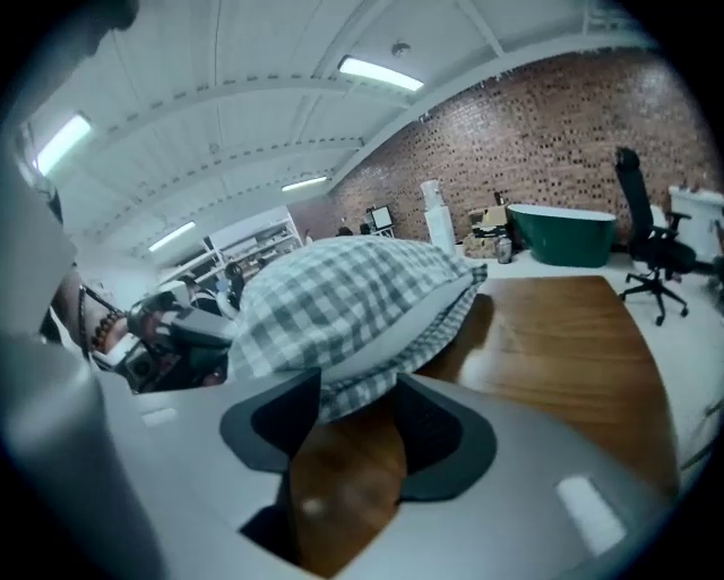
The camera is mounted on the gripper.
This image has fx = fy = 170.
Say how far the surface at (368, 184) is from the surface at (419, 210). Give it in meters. 1.47 m or so.
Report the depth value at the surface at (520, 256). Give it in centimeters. 176 cm or so.
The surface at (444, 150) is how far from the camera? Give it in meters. 2.13 m.
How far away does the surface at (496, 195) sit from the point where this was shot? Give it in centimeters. 185 cm from the camera.
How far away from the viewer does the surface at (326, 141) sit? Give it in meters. The surface at (326, 141) sits about 2.87 m away.
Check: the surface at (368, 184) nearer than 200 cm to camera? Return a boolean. false
